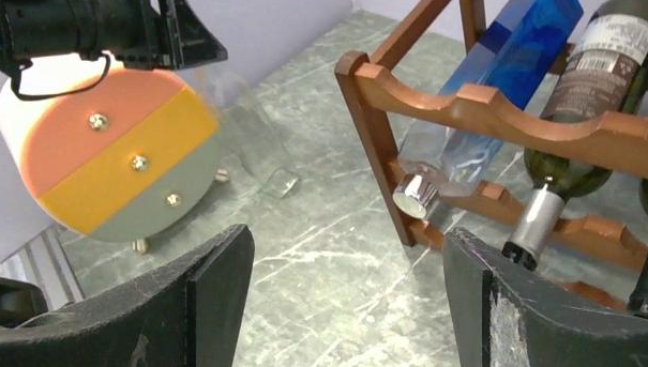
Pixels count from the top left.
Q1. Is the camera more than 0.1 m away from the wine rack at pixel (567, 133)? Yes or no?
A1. yes

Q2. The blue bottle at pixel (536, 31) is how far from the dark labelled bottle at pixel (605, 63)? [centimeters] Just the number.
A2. 8.9

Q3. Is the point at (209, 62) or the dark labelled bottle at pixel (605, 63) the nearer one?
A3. dark labelled bottle at pixel (605, 63)

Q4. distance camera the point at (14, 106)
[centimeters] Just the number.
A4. 59.4

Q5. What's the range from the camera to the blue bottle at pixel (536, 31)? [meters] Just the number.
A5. 0.445

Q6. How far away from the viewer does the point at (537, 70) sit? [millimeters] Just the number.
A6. 434

